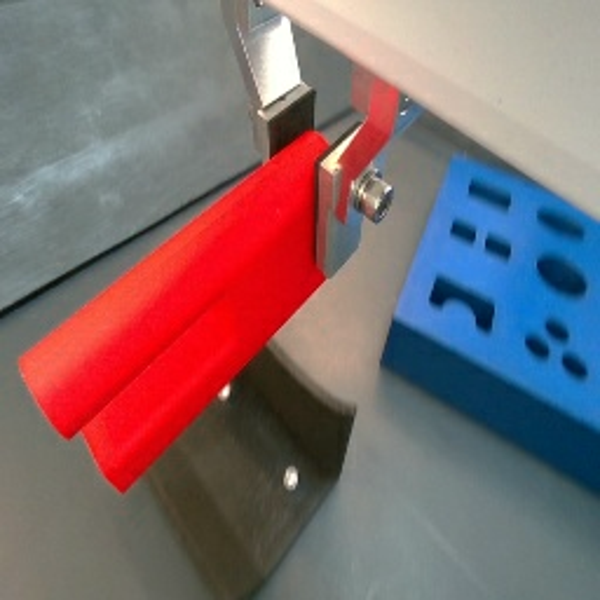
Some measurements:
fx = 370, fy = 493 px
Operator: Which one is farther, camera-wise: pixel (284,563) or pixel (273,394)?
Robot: Pixel (273,394)
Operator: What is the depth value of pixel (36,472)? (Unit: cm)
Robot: 26.3 cm
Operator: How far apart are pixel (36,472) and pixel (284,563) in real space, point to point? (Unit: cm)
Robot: 18.6 cm
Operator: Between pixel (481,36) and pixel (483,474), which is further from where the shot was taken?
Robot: Pixel (483,474)
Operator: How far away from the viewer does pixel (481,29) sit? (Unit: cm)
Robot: 6.1 cm
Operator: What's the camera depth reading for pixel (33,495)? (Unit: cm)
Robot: 25.5 cm
